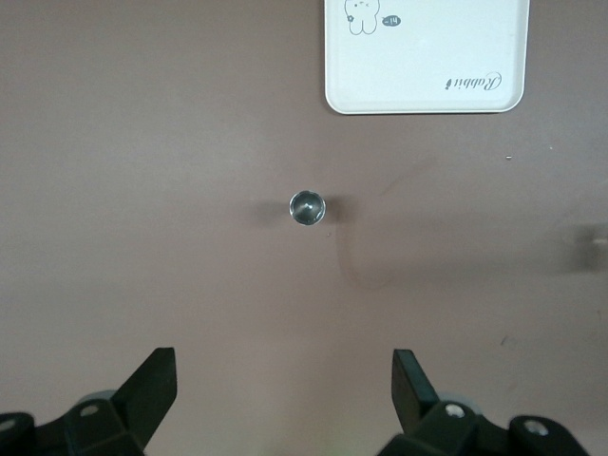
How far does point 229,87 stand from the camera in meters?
0.58

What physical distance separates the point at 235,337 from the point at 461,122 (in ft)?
1.71

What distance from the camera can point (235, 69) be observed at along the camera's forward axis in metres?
0.58

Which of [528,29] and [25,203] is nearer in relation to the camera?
[528,29]

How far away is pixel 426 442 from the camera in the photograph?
0.295 ft

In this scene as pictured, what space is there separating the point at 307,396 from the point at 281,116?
1.593 ft

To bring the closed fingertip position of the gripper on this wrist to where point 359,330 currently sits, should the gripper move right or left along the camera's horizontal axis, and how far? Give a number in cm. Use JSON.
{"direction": "right", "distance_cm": 10.1}

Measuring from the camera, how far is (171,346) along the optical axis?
2.115 feet

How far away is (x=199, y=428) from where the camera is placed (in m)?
0.67

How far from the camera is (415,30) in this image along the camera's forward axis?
1.856ft

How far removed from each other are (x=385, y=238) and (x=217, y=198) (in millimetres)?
287

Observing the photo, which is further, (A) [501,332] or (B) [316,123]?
(A) [501,332]

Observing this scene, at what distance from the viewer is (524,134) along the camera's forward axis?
58.7 centimetres

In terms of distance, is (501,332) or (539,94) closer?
(539,94)

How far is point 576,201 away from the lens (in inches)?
23.66

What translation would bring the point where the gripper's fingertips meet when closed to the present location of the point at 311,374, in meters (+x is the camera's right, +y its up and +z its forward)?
(0.018, -0.190, 0.485)

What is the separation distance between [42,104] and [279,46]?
1.295 ft

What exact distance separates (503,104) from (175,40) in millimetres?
527

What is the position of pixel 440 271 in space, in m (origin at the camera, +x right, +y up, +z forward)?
(0.225, -0.066, 0.620)

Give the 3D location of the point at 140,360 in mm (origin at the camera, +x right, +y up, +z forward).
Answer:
(-296, -228, 649)

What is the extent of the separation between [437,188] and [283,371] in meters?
0.41

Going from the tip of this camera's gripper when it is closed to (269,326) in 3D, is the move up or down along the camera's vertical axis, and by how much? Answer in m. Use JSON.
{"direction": "down", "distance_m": 0.101}

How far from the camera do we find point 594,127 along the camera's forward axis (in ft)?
1.92

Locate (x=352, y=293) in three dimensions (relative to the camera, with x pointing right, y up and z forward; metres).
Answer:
(0.078, -0.104, 0.628)

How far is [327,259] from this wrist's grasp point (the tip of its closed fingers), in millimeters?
459
